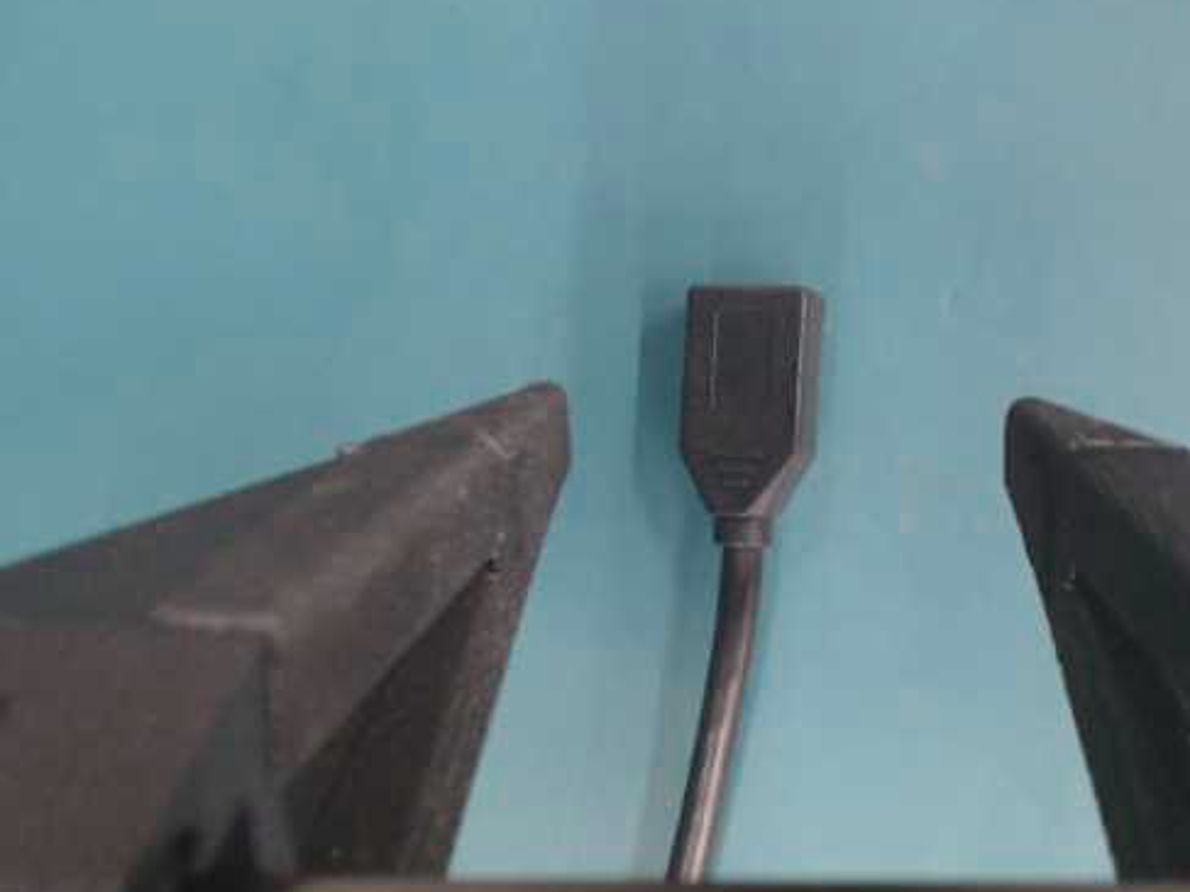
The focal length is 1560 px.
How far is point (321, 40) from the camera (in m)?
0.23
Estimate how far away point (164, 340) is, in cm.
22.3
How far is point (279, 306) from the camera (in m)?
0.22
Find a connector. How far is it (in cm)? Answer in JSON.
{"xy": [751, 338], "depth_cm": 21.0}
